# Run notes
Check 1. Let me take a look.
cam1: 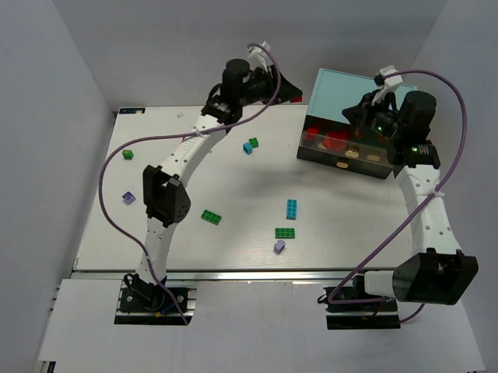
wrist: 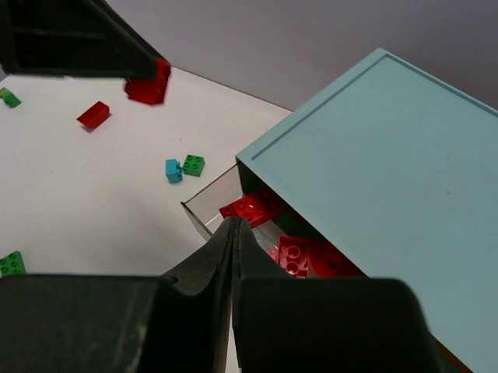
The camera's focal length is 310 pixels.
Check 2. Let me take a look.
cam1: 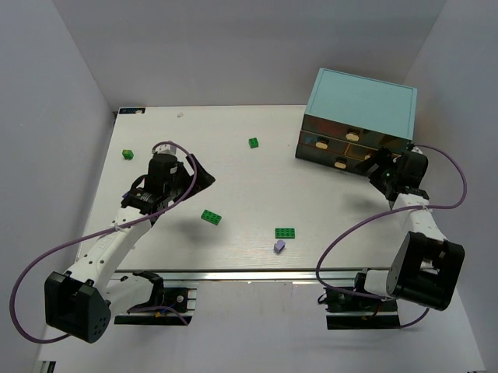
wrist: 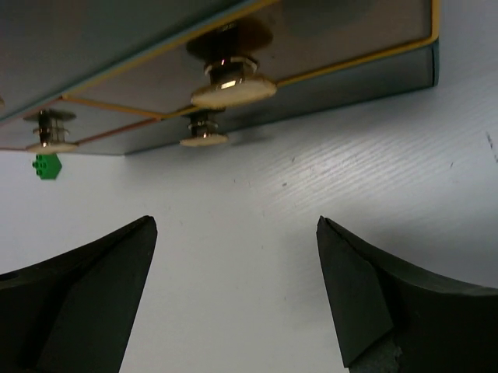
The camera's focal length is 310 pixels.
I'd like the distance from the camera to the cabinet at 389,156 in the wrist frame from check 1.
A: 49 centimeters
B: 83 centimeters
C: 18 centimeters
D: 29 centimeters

D

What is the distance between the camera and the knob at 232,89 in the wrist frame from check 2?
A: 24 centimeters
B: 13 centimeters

B

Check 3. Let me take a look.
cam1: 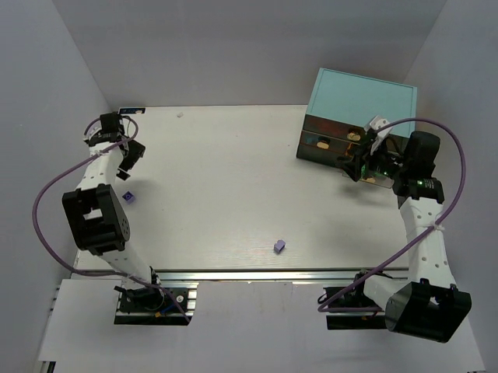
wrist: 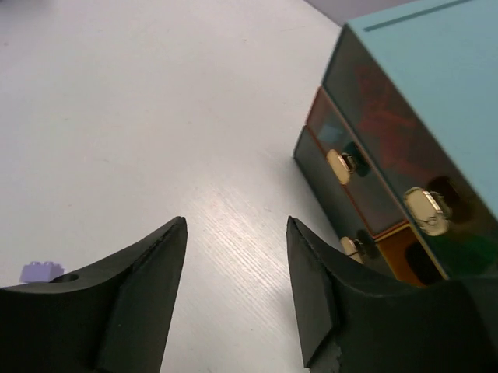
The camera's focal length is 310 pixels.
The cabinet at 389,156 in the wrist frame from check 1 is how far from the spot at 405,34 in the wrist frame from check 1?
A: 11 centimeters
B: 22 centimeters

B

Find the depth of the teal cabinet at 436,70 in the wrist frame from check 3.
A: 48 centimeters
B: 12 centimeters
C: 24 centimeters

C

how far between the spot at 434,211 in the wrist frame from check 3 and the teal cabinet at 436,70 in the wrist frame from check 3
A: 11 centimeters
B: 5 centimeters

A

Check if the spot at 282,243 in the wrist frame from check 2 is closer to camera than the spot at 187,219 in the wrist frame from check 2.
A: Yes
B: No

A

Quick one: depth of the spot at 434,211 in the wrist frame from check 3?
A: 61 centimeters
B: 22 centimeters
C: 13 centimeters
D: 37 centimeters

B

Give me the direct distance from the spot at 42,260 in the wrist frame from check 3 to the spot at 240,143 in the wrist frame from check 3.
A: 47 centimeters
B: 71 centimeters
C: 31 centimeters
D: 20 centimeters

C

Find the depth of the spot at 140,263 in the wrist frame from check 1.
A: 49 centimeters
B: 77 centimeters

A

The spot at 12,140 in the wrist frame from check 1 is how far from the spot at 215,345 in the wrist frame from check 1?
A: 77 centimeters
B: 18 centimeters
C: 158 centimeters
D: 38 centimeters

A

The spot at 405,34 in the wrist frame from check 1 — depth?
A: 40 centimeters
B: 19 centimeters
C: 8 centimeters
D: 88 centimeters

A

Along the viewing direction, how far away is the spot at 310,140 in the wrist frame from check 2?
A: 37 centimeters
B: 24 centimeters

B

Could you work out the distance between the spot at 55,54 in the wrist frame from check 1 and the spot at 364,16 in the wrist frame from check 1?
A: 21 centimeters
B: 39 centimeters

B

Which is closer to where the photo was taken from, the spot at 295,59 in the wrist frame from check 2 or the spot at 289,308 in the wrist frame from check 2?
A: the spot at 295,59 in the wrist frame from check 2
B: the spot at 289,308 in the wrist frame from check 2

A

